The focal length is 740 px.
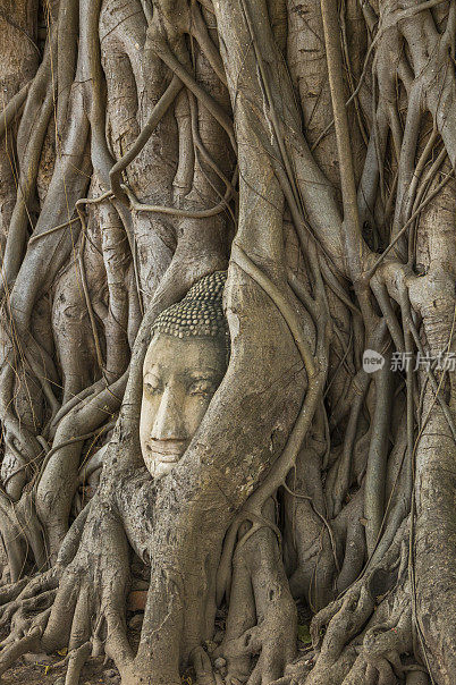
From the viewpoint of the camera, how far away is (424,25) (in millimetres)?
3127

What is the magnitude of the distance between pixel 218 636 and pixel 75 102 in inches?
119

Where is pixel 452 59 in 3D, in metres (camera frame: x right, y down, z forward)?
(0.92, -1.16, 3.07)

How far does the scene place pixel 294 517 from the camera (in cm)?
332

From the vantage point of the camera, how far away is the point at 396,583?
2741mm

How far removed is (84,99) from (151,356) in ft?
5.73

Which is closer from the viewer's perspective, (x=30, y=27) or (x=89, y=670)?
(x=89, y=670)

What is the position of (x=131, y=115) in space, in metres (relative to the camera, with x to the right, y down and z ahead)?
(-0.52, -1.22, 4.02)

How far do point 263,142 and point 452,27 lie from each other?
91 centimetres

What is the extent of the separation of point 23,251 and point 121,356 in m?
1.00

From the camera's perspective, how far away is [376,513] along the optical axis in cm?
311

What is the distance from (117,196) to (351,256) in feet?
4.41

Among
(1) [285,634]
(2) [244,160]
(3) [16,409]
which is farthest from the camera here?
(3) [16,409]

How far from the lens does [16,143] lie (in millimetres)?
4752

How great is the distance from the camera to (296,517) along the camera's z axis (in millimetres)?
3311

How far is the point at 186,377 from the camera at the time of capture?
3.25m

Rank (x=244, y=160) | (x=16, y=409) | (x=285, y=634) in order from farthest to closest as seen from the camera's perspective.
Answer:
(x=16, y=409) > (x=244, y=160) > (x=285, y=634)

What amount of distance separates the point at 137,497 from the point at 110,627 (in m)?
0.55

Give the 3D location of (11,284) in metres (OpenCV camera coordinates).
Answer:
(-1.30, -0.35, 4.49)

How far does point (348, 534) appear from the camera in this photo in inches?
126

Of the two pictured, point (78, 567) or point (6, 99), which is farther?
point (6, 99)

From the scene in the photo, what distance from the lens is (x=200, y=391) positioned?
3.22 metres
